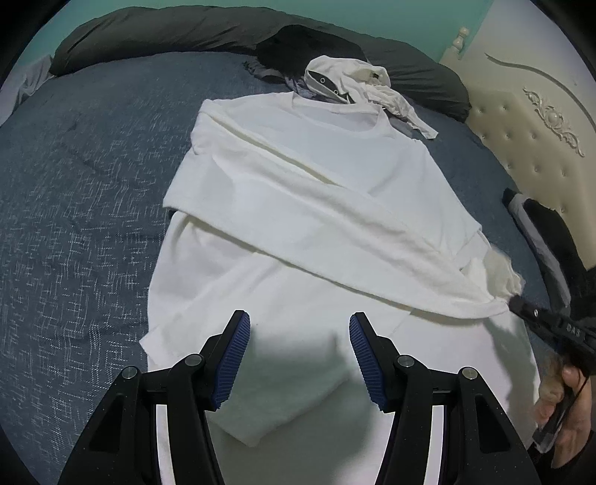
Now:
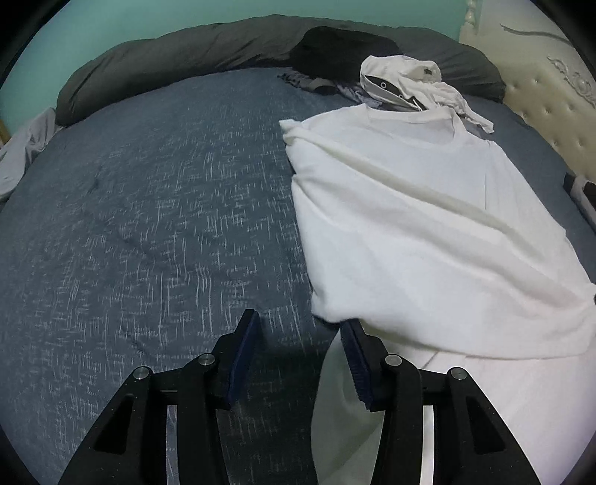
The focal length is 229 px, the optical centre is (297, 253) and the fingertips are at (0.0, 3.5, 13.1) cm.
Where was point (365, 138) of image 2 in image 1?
[276, 116]
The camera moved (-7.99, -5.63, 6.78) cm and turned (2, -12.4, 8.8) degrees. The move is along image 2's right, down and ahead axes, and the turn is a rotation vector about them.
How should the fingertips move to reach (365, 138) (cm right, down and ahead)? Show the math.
In image 1: (276, 116)
Lens distortion: too large to triangulate
Estimated depth ~ 25.3 cm
Right of the camera ~ 8.6 cm
Down from the camera ~ -14.4 cm
From the fingertips = (right, down, depth) - fingertips = (8.6, -14.4, 25.3) - (0.0, 3.5, 13.1) = (8.6, -17.9, 12.2) cm
Between the fingers? no
